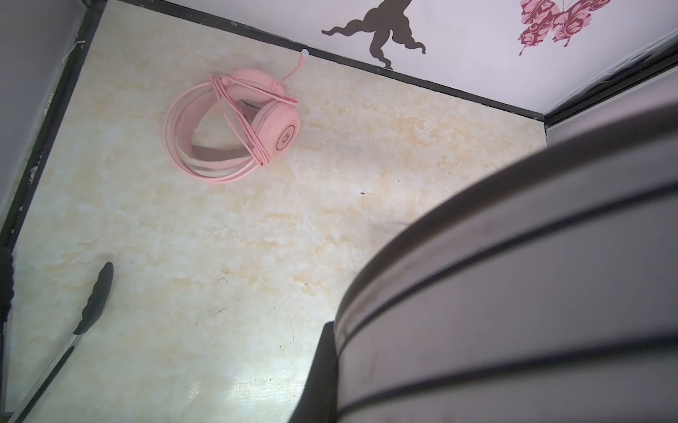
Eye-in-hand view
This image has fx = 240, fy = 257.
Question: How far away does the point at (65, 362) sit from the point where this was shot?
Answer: I'd say 33.6 centimetres.

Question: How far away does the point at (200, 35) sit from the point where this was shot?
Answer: I'd say 48.7 centimetres.

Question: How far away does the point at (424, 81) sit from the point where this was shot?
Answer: I'd say 64.5 centimetres.

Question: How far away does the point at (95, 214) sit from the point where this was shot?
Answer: I'd say 38.0 centimetres.

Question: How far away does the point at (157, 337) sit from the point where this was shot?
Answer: I'd say 36.9 centimetres.

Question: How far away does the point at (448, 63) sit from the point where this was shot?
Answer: I'd say 60.8 centimetres.

